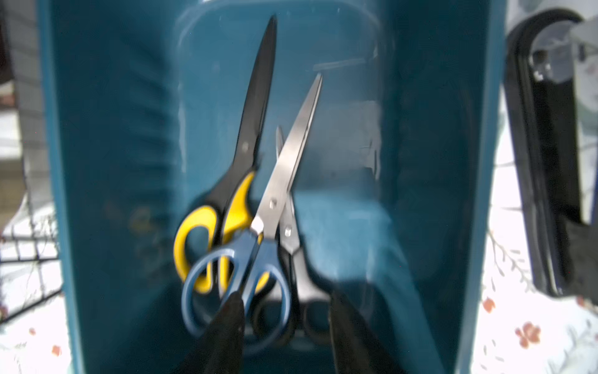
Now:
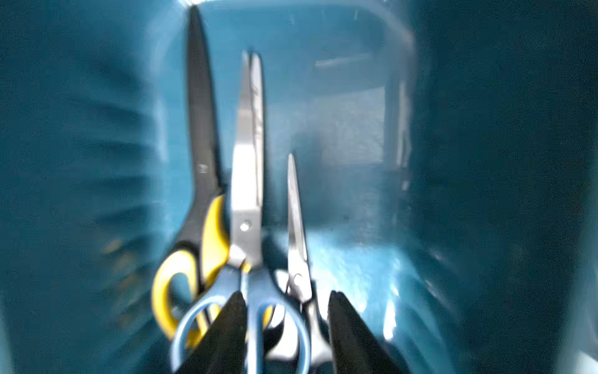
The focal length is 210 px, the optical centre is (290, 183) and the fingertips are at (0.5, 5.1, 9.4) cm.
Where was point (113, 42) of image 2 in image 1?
[152, 30]
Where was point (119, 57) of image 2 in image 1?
[155, 42]
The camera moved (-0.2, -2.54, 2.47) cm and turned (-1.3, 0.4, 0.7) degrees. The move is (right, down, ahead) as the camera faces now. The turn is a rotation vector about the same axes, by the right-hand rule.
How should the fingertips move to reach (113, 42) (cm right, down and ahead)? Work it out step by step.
Match in image 1: (152, 30)
Lens distortion: small
Corrected for the turn = (152, 30) rotated by (1.3, -0.4, -0.7) degrees = (146, 24)
Shift in x = 146 - 113 = 33 px
Pixels from centre = 146 - 290 = -144 px
Depth = (focal length * move right - pixels from centre * move ahead) / shift = (210 * (-0.2) - (-144) * 2.47) / 33 = (-42 - (-355.68)) / 33 = 313.68 / 33 = 9.5 cm
Right of the camera: about -8.1 cm
Down from the camera: about -6.0 cm
From the fingertips = (right, down, depth) - fingertips = (-8.1, -6.0, 9.5) - (0.5, 5.1, 9.4) = (-8.6, -11.1, 0.1) cm
Between the fingers? no
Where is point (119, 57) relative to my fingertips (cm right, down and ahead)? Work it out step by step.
Match in image 1: (155, 42)
Lens distortion: small
Corrected for the turn = (155, 42) rotated by (1.3, -0.4, -0.7) degrees = (149, 36)
Shift in x = 149 - 119 = 30 px
Pixels from centre = 149 - 290 = -141 px
Depth = (focal length * move right - pixels from centre * move ahead) / shift = (210 * (-0.2) - (-141) * 2.47) / 30 = (-42 - (-348.27)) / 30 = 306.27 / 30 = 10.2 cm
Right of the camera: about -8.4 cm
Down from the camera: about -5.7 cm
From the fingertips = (right, down, depth) - fingertips = (-8.4, -5.7, 10.2) - (0.5, 5.1, 9.4) = (-8.9, -10.8, 0.8) cm
Between the fingers? no
